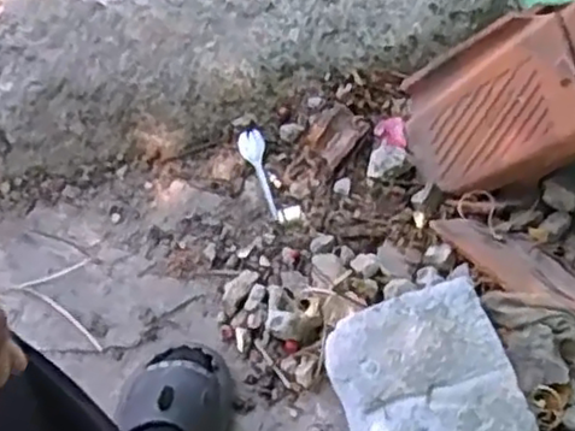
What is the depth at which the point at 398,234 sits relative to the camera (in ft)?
3.618

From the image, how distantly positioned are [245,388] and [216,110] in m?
0.430

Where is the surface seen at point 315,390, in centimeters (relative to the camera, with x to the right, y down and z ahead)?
(3.6, 22.4, 101.9)

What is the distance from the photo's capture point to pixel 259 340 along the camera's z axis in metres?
1.054

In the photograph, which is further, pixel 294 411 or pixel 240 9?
pixel 240 9

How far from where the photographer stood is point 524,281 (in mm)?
1016

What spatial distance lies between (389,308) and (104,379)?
0.374 meters

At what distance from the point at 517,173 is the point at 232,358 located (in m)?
0.453

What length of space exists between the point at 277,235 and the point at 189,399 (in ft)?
0.909

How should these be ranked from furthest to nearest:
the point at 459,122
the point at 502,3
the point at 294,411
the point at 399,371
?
the point at 502,3 > the point at 459,122 > the point at 294,411 > the point at 399,371

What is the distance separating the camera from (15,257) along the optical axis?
45.23 inches

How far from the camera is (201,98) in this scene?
1220 millimetres

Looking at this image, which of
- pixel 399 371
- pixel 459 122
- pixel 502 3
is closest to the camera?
pixel 399 371

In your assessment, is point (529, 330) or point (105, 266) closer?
point (529, 330)

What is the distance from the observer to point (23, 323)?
3.570 ft

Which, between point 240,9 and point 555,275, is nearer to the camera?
point 555,275

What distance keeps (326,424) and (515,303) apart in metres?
0.280

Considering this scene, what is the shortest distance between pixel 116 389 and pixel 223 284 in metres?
0.193

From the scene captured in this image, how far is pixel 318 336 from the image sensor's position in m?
1.039

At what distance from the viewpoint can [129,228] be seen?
1.168 m

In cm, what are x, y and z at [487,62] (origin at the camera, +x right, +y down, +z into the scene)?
(27.3, -20.9, 107.6)

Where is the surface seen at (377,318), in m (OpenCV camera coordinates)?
(0.110, 0.125, 0.961)

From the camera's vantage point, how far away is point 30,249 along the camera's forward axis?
1158 mm
